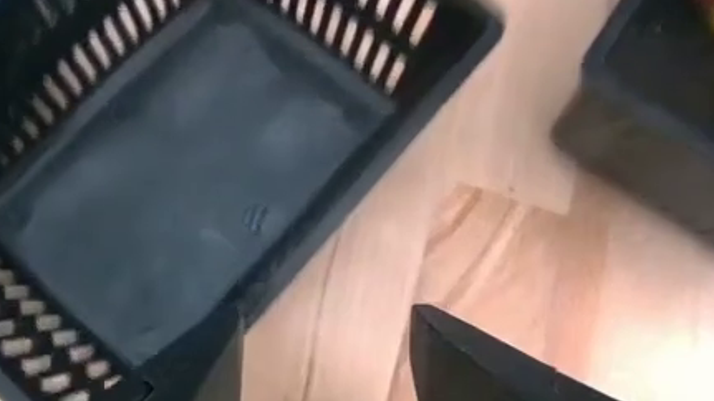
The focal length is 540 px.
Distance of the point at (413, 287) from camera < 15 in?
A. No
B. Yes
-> B.
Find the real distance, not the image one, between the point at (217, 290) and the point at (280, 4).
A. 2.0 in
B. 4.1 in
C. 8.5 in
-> B.
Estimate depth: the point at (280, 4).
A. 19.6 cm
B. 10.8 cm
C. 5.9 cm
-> A.
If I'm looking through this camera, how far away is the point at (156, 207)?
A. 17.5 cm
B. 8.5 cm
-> A.
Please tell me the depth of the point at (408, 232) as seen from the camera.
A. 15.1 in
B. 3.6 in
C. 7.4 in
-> C.
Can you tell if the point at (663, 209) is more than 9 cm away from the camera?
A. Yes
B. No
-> A.
